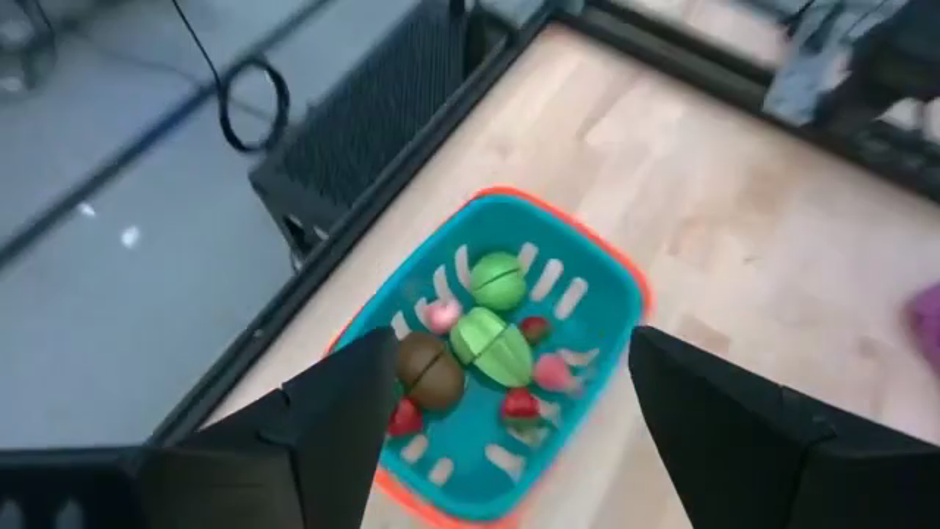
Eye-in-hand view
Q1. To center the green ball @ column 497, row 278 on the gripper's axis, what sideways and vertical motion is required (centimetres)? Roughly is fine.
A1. It's 1 cm right and 9 cm down in the gripper's frame.

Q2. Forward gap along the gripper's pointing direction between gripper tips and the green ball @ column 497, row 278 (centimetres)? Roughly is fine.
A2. Around 27 cm to go.

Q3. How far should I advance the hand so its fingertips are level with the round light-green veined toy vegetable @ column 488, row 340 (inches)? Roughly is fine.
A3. 9 in ahead.

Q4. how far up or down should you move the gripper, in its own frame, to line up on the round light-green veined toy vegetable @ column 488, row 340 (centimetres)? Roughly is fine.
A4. You'd move 12 cm down.

